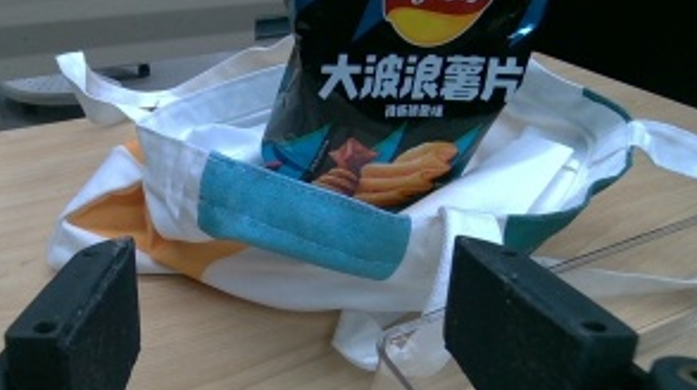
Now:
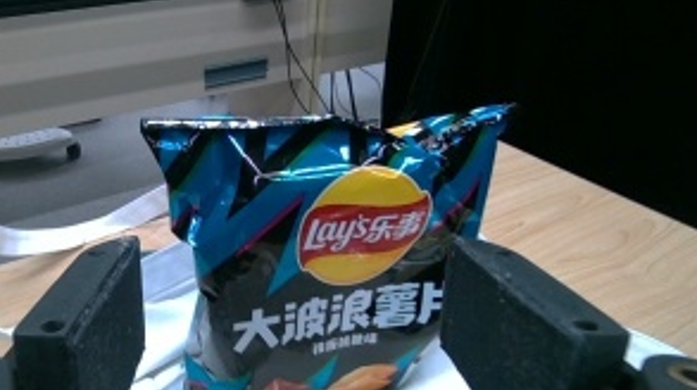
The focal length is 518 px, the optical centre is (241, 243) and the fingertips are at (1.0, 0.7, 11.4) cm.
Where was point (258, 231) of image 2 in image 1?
out of view
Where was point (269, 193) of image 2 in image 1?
out of view
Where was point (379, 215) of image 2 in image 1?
out of view
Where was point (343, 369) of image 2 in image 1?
[409, 142]
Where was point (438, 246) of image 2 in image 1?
[505, 19]
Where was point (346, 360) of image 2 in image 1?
[412, 132]
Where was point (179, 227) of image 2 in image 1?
out of view
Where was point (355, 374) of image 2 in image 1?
[419, 149]
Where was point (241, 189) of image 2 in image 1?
out of view
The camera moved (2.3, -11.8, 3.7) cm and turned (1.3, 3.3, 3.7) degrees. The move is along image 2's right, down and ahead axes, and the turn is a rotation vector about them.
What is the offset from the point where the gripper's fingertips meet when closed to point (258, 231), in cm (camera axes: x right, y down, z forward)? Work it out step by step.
In image 1: out of view, so can't triangulate
Estimated depth ≈ 20.3 cm
Right of the camera = (x − centre x) × depth ÷ focal length = (258 − 241) × 20.3 ÷ 518 = 0.7 cm
Down from the camera = (y − centre y) × depth ÷ focal length = (231 − 243) × 20.3 ÷ 518 = -0.5 cm
From the fingertips = (right, down, depth) − fingertips = (0.7, -0.5, 20.3) − (1.0, 0.7, 11.4) = (-0.3, -1.2, 8.9) cm
Between the fingers? no
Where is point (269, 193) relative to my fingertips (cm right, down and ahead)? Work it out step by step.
In image 1: out of view, so can't triangulate
Estimated depth ≈ 19.8 cm
Right of the camera = (x − centre x) × depth ÷ focal length = (269 − 241) × 19.8 ÷ 518 = 1.1 cm
Down from the camera = (y − centre y) × depth ÷ focal length = (193 − 243) × 19.8 ÷ 518 = -1.9 cm
From the fingertips = (right, down, depth) − fingertips = (1.1, -1.9, 19.8) − (1.0, 0.7, 11.4) = (0.1, -2.6, 8.4) cm
Between the fingers? no
